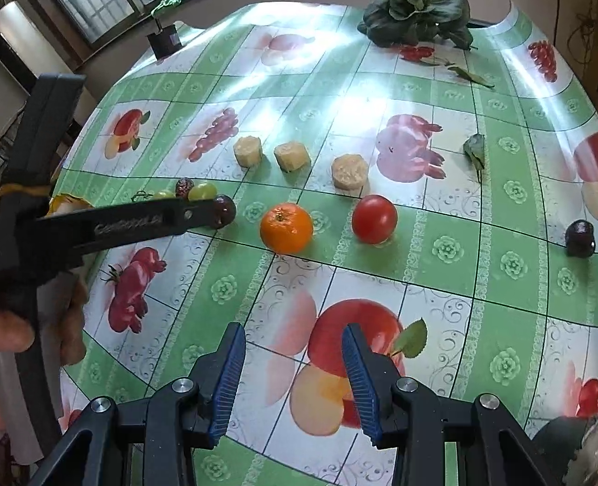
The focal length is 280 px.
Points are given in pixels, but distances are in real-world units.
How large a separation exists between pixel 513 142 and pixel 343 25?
346mm

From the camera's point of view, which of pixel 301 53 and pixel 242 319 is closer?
pixel 242 319

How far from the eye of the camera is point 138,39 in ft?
3.702

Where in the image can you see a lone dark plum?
[580, 238]

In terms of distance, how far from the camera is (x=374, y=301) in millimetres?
175

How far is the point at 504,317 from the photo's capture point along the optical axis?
0.143m

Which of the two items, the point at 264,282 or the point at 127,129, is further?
the point at 127,129

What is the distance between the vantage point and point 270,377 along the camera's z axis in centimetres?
16.8

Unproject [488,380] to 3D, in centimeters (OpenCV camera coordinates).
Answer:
(11.7, 8.1, 12.9)

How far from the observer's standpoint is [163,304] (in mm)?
216

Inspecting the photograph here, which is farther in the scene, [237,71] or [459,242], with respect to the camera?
[237,71]

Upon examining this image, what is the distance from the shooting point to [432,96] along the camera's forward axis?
0.254 metres

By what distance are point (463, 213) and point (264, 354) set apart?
6.87 inches

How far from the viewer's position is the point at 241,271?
8.31 inches

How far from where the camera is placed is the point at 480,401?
61mm

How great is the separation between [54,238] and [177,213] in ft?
0.207

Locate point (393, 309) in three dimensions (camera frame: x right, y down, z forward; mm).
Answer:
(60, 42, 169)

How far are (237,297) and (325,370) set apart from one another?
83 mm
